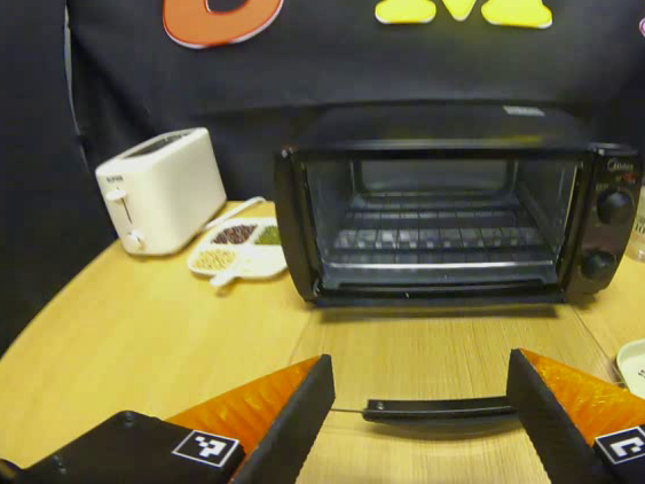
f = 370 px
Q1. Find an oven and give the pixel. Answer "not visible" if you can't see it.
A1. (449, 205)

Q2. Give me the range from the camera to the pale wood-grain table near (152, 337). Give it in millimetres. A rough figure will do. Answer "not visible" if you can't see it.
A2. 368 mm

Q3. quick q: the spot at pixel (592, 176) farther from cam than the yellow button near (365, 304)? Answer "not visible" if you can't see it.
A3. not visible

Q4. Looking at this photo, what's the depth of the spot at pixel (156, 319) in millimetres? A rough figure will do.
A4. 396 mm

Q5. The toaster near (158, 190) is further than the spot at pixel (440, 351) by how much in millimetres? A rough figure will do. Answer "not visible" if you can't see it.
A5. 164 mm

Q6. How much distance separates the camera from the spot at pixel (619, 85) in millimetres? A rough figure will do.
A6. 460 mm

